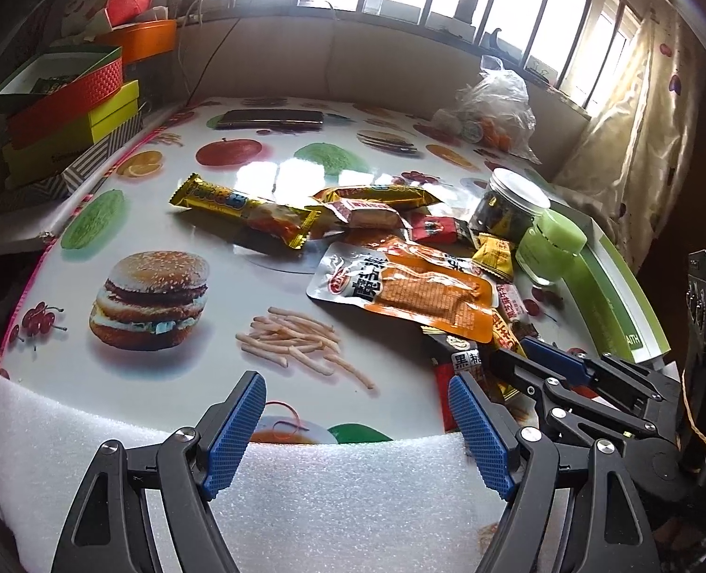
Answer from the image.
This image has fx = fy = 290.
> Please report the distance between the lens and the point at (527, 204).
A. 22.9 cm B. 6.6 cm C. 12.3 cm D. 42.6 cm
A
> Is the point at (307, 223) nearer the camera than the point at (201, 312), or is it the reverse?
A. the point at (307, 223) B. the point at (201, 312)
B
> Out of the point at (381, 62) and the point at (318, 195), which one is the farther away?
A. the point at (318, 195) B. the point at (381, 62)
B
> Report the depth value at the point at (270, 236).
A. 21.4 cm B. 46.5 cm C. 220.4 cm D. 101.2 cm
A
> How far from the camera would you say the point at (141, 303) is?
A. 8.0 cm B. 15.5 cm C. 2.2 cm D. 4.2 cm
B
